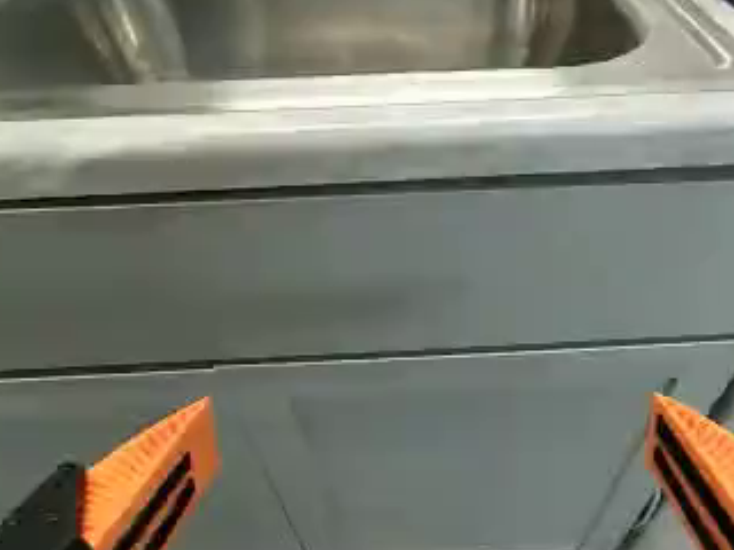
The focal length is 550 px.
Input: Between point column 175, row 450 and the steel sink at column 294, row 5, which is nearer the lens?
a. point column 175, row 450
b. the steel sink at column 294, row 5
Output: a. point column 175, row 450
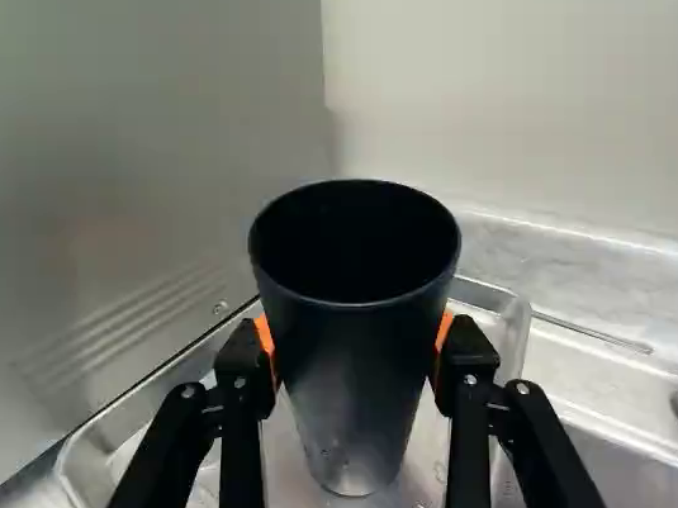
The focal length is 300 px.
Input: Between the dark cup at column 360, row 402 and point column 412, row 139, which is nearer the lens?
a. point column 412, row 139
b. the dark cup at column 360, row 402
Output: b. the dark cup at column 360, row 402
